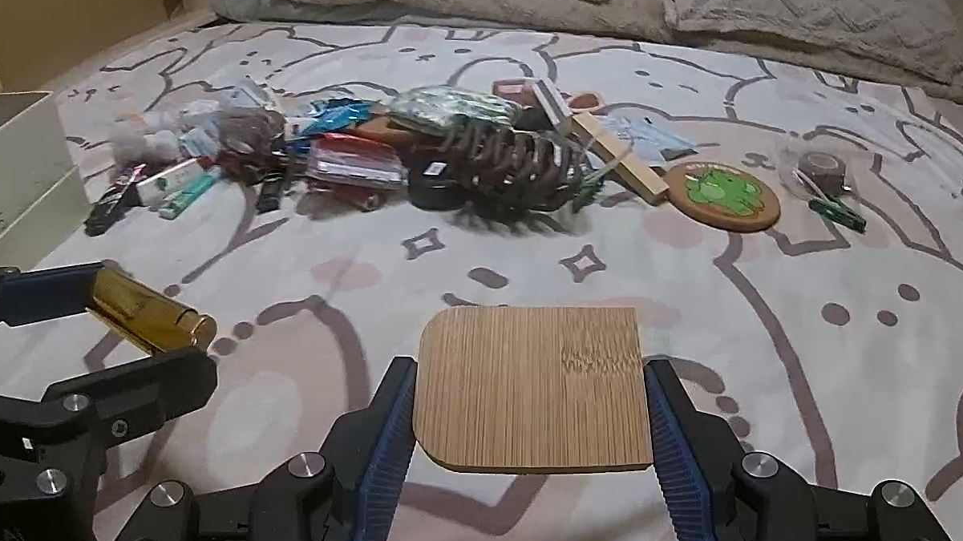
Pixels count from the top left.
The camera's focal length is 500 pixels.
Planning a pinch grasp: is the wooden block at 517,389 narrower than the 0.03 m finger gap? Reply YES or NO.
NO.
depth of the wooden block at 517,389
110 mm or so.
